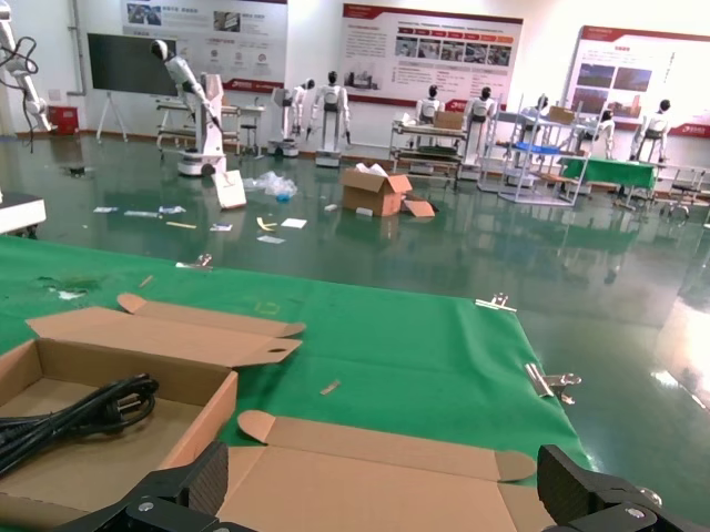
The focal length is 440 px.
[request] depth of the spot at pixel 2,154
Give it in m.
[reply] 5.51 m
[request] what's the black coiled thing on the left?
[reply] it looks like a bundled-up black cable.
[request] Is the lid at 422,472 nearer to the camera than the spot at pixel 217,314, or the other way round?
[reply] The lid at 422,472
[request] please estimate depth for the spot at pixel 665,154
Give it in m.
[reply] 6.55 m
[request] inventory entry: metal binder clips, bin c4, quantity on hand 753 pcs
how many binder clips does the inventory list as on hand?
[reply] 753 pcs
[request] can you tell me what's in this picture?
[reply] it's a big room with a shiny green floor, several white robots and posters along the back wall, and a green-covered table up front with an open cardboard box holding a black cable.
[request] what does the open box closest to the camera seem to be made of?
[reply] it looks like it's made of brown cardboard.
